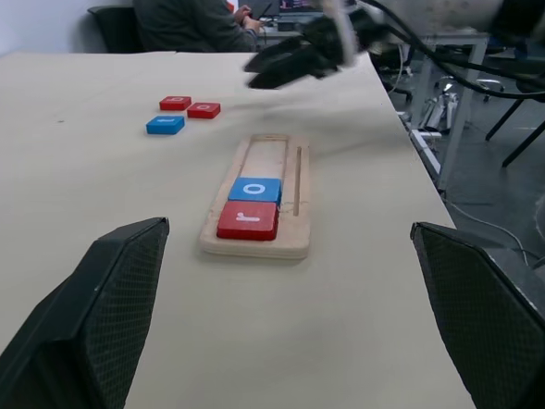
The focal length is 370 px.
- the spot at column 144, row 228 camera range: 9 cm
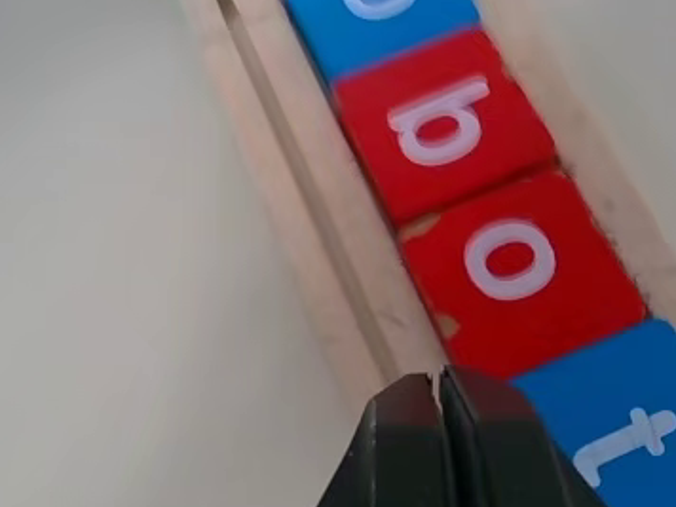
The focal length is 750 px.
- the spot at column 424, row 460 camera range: 7 cm
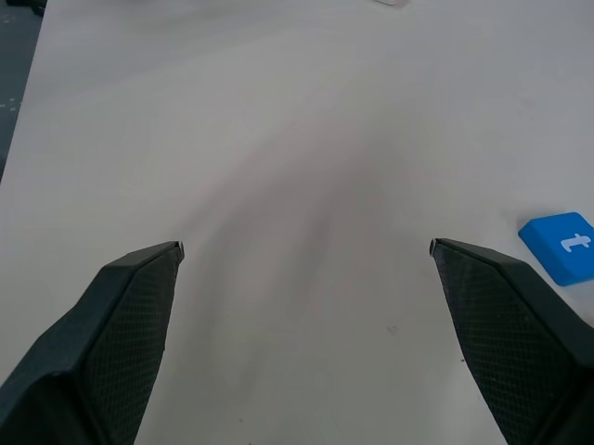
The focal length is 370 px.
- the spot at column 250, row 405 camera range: 11 cm
